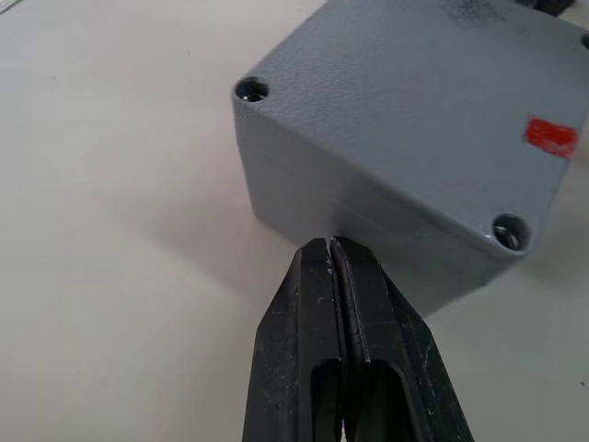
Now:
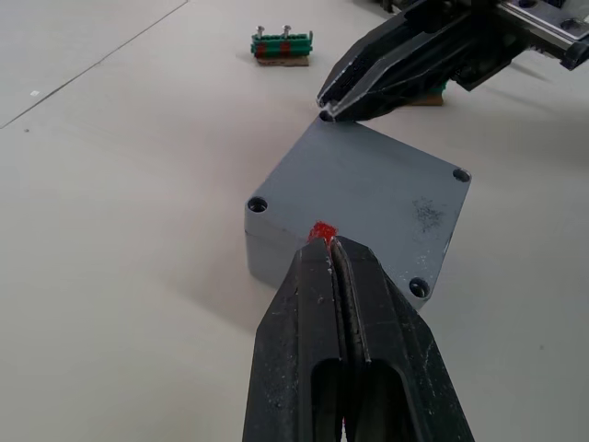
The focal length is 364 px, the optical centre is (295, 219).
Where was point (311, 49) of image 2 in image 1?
out of view
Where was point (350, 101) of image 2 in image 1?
out of view
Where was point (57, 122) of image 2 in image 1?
[28, 35]
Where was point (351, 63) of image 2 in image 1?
out of view
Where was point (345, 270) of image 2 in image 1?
on the gripper
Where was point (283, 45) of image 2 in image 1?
out of view
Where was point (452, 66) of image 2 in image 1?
out of view
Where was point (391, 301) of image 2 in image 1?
on the gripper
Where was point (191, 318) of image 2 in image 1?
[207, 308]
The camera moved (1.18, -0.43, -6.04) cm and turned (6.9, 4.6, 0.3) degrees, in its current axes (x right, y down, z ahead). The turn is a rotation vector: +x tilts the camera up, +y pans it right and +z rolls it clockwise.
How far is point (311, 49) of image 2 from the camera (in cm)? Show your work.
Match in image 1: out of view, so can't triangulate
Depth ≈ 28.9 cm
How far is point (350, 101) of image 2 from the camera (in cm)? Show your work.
Match in image 1: out of view, so can't triangulate
Depth ≈ 16.0 cm
